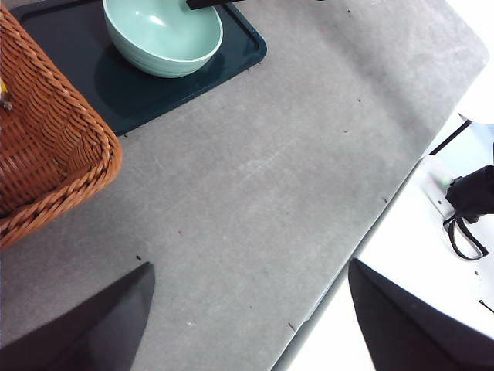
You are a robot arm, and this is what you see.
Find the left/right offset of the black tray at (x=129, y=97) relative to the tips of the gripper. (Unit: mm) Roughly is fine. Reply in plain English. -> Measured sideways from the fingers, the position of the black tray at (x=129, y=97) is 129 millimetres left.
my fingertips and the bowl at (x=167, y=39), less than 500 millimetres apart? -> yes
Sideways move to line up with the basket at (x=60, y=154), please. (Unit: mm) Roughly is fine. Reply in plain English. -> Seen from the wrist camera, the basket at (x=60, y=154) is offset from the fingertips by 164 millimetres left.
For the gripper to line up with the black tray at (x=129, y=97), what vertical move in the gripper's frame is needed, in mm? Roughly is fine. Reply in plain English. -> To line the gripper up with the black tray at (x=129, y=97) in its own frame, it must move 30 millimetres up.
